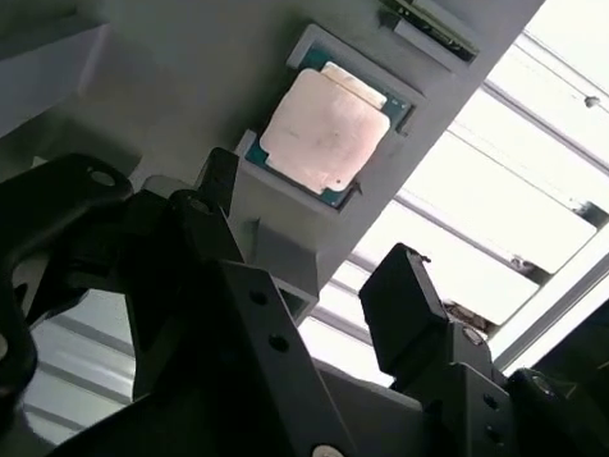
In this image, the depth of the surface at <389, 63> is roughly 8.2 in.
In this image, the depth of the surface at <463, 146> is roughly 9.2 in.
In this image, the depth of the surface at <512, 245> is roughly 10.2 in.
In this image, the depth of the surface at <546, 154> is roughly 9.4 in.
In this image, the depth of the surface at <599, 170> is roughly 9.6 in.
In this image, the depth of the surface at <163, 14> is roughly 7.8 in.
